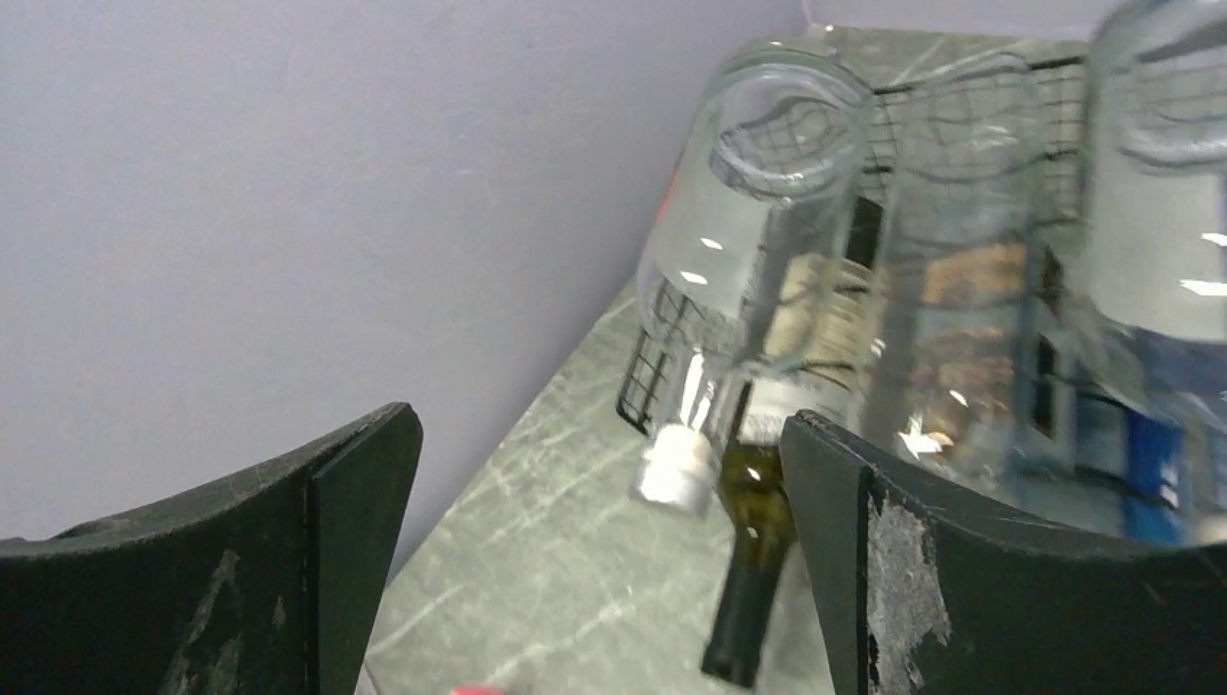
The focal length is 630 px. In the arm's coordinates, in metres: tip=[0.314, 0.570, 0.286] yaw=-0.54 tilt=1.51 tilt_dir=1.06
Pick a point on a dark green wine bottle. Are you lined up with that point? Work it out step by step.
Dark green wine bottle: pixel (751, 471)
Spot straight below the gripper: (859, 638)
Offset right in the image ≈ -0.025 m
Offset up in the image ≈ 0.073 m
Image right, in the arm's axes = (cos(yaw), sin(yaw)) = (cos(-0.54), sin(-0.54)) = (0.858, -0.514)
Image up, in the arm's axes = (-sin(yaw), cos(yaw)) = (0.514, 0.858)
Move = offset right * image right + offset up * image up = -0.025 * (0.858, -0.514) + 0.073 * (0.514, 0.858) = (0.016, 0.075) m
New position = tip + move = (0.314, 0.570) + (0.016, 0.075) = (0.330, 0.645) m
Distance to move = sqrt(0.016^2 + 0.075^2) = 0.077 m
Lined up (within 0.02 m)? 0.077 >= 0.02, so no
